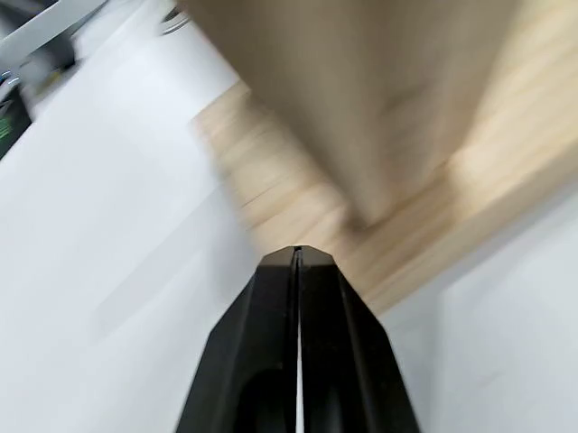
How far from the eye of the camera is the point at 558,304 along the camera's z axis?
8.4cm

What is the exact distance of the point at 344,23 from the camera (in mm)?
43

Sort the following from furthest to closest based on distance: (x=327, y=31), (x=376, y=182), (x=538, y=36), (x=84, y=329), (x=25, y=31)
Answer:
(x=25, y=31)
(x=84, y=329)
(x=538, y=36)
(x=376, y=182)
(x=327, y=31)

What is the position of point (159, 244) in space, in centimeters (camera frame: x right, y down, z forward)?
(-8.2, 0.5, 16.6)

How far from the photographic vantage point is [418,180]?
0.325 ft

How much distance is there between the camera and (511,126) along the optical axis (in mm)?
100

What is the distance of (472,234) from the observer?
0.097 metres

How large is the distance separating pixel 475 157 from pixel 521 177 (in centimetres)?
1.6

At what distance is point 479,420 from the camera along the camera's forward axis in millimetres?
81

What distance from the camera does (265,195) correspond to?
0.446 ft

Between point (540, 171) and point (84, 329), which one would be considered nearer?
point (540, 171)

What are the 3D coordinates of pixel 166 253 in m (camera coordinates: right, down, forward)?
(-0.075, 0.010, 0.160)

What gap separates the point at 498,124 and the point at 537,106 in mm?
14

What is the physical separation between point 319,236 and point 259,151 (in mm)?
70

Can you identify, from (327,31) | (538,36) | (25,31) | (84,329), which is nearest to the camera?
(327,31)

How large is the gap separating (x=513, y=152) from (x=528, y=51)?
0.178 ft

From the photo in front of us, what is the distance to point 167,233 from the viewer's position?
0.168 metres

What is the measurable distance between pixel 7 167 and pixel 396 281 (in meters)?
0.462

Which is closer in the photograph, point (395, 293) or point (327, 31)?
point (327, 31)

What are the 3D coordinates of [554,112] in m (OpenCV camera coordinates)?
(0.094, -0.045, 0.098)

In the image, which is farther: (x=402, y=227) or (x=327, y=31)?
(x=402, y=227)

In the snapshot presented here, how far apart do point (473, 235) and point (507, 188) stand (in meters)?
0.019

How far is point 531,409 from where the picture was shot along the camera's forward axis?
0.252ft
